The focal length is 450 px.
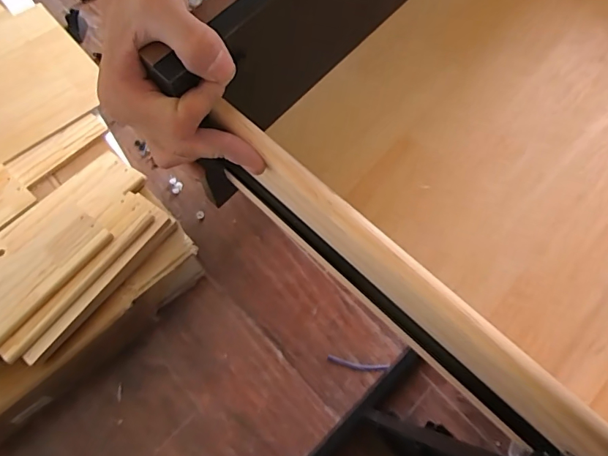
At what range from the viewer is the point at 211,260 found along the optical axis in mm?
882

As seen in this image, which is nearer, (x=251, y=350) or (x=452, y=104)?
(x=452, y=104)

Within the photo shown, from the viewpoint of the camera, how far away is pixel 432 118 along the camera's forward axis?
396 mm

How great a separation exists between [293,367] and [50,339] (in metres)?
0.40

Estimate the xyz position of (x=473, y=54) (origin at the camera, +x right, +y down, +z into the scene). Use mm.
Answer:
(159, -165, 421)

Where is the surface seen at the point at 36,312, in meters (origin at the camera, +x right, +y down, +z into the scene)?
(-0.402, 0.125, 0.668)

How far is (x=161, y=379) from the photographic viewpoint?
2.647 feet

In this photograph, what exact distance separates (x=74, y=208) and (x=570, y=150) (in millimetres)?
747

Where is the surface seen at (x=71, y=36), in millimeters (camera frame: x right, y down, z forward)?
(-530, -434, 950)

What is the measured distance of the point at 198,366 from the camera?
0.82m

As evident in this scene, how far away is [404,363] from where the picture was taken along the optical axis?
31.61 inches

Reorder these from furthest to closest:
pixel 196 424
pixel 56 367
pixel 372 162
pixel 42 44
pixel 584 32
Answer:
pixel 42 44
pixel 196 424
pixel 56 367
pixel 584 32
pixel 372 162

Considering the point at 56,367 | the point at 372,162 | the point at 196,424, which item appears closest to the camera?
the point at 372,162

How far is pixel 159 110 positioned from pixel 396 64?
0.25m

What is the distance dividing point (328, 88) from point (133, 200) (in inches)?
19.65

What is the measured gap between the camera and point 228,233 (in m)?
0.90

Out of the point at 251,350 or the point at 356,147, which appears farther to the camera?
the point at 251,350

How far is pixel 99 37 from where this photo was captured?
1.00 meters

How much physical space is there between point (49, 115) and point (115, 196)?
0.28 metres

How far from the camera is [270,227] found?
35.91 inches

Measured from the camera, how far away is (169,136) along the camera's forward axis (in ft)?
0.84

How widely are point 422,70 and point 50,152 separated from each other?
0.76 metres

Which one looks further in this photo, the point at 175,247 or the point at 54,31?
the point at 54,31
